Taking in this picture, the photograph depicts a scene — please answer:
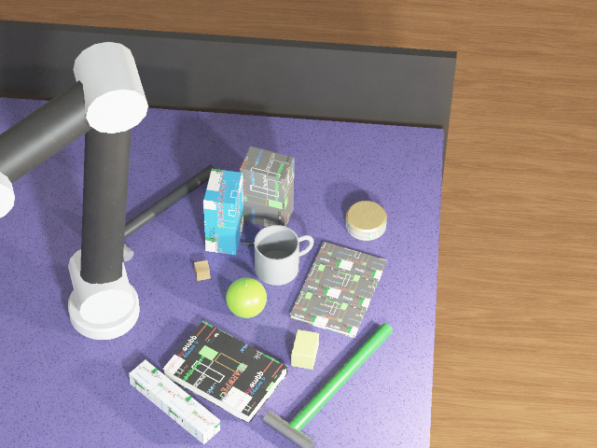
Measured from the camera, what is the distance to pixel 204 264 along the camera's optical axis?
3.589 metres

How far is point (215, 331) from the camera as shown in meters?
3.487

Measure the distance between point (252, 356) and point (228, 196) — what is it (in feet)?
1.064

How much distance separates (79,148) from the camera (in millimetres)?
3815

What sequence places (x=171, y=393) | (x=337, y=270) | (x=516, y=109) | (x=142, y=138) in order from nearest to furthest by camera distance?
(x=171, y=393) < (x=337, y=270) < (x=142, y=138) < (x=516, y=109)

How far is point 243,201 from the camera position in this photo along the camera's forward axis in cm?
364.4

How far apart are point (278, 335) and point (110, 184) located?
53.1 cm

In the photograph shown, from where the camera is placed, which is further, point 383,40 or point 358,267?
point 383,40

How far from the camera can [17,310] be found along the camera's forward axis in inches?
139.60

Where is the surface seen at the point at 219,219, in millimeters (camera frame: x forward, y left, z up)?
(3556, 158, 8)

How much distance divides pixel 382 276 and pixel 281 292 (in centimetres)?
21.1

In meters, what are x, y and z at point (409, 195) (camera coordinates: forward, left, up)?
(3.743, -0.234, 0.060)

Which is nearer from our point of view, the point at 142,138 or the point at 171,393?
the point at 171,393

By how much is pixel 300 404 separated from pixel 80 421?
1.389 feet

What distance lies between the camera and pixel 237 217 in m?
3.576

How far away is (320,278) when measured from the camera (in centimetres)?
359.0

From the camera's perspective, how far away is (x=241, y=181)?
3558 mm
